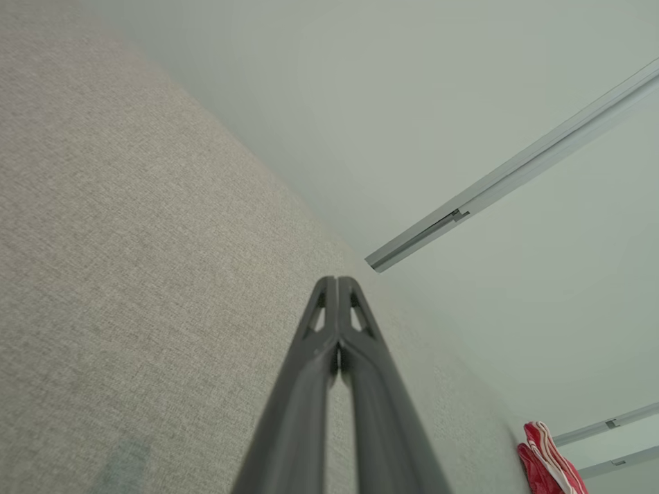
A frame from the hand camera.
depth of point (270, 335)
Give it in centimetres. 25.4 cm
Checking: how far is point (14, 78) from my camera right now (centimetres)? 22.6 cm
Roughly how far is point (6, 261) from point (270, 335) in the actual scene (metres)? 0.155 m
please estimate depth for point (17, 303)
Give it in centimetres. 15.3 cm
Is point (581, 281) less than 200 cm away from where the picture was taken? Yes
